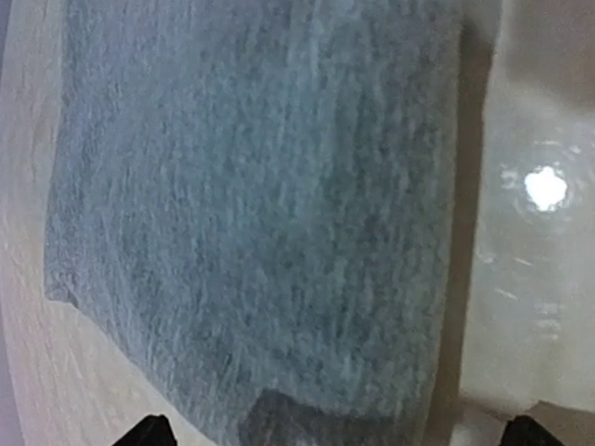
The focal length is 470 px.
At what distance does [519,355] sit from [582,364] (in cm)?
1.5

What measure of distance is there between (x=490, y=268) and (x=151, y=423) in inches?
3.20

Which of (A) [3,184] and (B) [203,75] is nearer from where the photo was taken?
(B) [203,75]

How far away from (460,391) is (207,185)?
10.6 centimetres

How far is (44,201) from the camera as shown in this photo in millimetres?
320

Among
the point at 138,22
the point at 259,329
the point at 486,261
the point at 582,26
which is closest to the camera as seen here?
the point at 582,26

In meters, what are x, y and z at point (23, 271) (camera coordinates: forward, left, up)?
(0.389, 0.259, -0.047)

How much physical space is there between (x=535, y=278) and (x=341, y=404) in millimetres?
66

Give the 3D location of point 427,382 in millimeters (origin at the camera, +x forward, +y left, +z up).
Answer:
(109, -32, -40)

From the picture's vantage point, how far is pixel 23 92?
36.9cm

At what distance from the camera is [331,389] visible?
0.419ft

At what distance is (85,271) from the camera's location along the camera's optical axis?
0.256 meters

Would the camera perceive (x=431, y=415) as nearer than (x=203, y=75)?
Yes

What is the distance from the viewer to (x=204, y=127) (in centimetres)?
16.0

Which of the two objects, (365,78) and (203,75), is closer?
(365,78)

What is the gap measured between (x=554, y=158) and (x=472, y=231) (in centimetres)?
2.5

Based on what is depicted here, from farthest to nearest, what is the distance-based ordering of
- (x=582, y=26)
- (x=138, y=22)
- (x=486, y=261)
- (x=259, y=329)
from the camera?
1. (x=138, y=22)
2. (x=259, y=329)
3. (x=486, y=261)
4. (x=582, y=26)

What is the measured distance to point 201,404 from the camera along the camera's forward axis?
17.9cm

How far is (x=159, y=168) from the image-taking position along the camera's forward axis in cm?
18.4

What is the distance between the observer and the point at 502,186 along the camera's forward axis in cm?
9.4

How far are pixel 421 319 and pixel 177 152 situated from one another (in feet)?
0.368

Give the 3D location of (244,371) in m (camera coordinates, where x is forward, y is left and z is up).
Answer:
(0.156, 0.019, -0.051)

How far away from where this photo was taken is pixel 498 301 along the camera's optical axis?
0.317 ft
